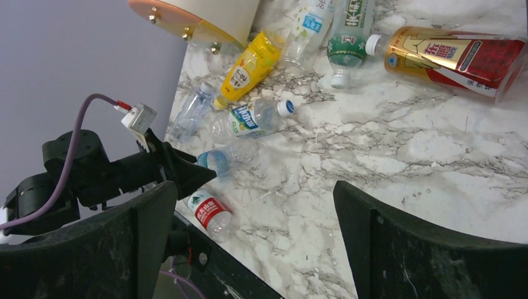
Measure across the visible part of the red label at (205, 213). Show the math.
Real size: about 5.7 cm
Edge pixels: (198, 220), (218, 202)
Apparent size = sqrt((218 - 198)^2 + (220 - 202)^2) = 27 px
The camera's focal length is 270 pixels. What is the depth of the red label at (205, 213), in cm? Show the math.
Depth = focal length * real size / apparent size = 270 * 5.7 / 27 = 57.0 cm
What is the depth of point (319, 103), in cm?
50.0
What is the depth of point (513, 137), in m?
0.320
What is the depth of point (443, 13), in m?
0.383
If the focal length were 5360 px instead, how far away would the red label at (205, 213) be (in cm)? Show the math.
Depth = focal length * real size / apparent size = 5360 * 5.7 / 27 = 1131.6 cm
